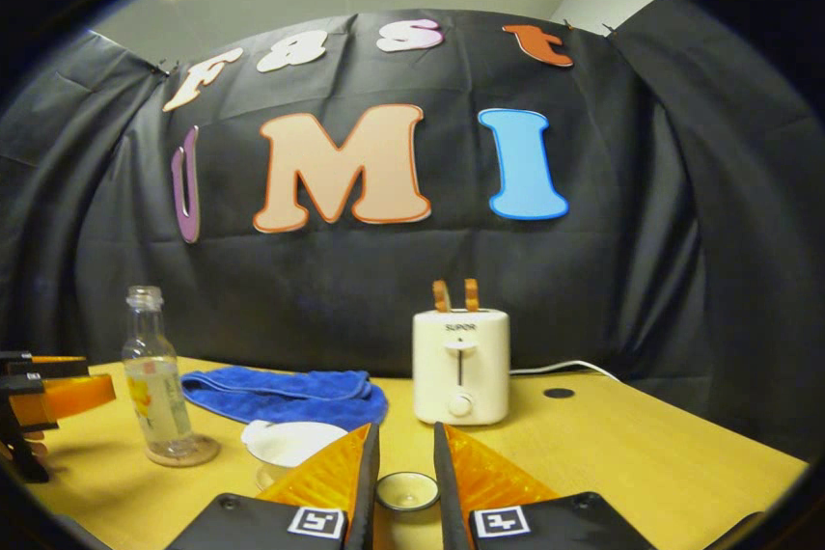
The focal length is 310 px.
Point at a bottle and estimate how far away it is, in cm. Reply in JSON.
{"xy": [180, 447], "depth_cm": 22.2}
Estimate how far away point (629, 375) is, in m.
0.570
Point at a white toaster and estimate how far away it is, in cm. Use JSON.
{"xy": [459, 365], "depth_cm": 37.8}
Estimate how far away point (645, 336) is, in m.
0.541
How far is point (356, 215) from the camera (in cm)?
60.8
